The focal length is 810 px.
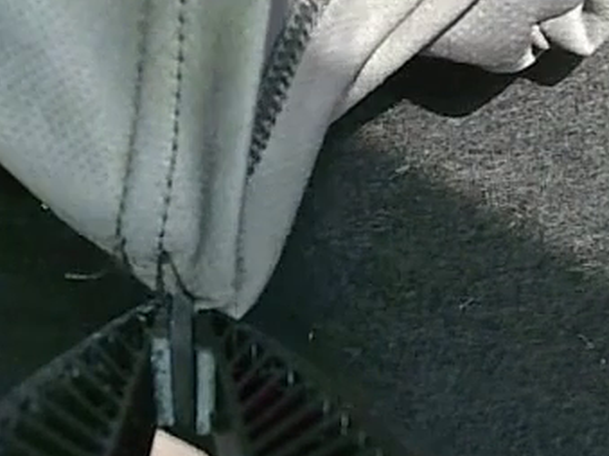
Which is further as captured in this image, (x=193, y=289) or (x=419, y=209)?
(x=419, y=209)

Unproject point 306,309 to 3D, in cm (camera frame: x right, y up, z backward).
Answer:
(0.0, -2.1, -21.0)

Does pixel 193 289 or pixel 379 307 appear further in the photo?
pixel 379 307

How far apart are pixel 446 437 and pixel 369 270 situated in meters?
0.058

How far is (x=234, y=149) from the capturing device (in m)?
0.128

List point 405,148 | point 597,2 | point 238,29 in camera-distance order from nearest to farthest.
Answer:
1. point 238,29
2. point 597,2
3. point 405,148

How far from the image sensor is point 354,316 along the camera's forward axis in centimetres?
21.1

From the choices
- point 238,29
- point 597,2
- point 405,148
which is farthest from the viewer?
point 405,148

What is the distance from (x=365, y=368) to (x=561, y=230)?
0.060 meters

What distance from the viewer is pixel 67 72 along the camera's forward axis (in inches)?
4.89

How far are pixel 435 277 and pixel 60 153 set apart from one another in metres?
0.109

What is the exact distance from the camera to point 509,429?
0.231 metres

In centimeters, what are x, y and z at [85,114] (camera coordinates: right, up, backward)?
(-3.5, 1.8, -12.6)

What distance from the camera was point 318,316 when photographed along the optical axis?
21.1 centimetres

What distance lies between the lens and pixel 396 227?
7.88 inches

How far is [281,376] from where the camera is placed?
0.376 ft

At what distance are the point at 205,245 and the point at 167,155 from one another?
0.017 metres

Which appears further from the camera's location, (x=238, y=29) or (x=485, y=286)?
(x=485, y=286)

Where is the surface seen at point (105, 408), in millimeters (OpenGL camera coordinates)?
(-26, -23, -104)

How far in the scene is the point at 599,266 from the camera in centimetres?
20.8

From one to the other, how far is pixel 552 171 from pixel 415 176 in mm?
31

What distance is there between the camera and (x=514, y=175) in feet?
0.640
